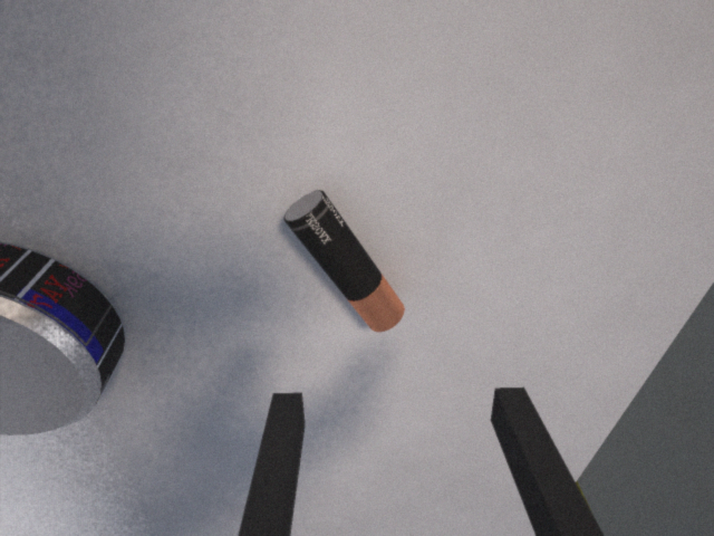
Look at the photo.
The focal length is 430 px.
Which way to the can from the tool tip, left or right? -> left
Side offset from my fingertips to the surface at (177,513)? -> left by 14cm
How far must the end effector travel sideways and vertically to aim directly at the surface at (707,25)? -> right by 10cm / up by 10cm
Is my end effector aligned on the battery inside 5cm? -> yep
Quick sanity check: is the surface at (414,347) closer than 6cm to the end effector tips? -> nope
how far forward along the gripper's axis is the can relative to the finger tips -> 4cm
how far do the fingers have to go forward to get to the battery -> 6cm
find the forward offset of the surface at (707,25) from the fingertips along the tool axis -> 7cm
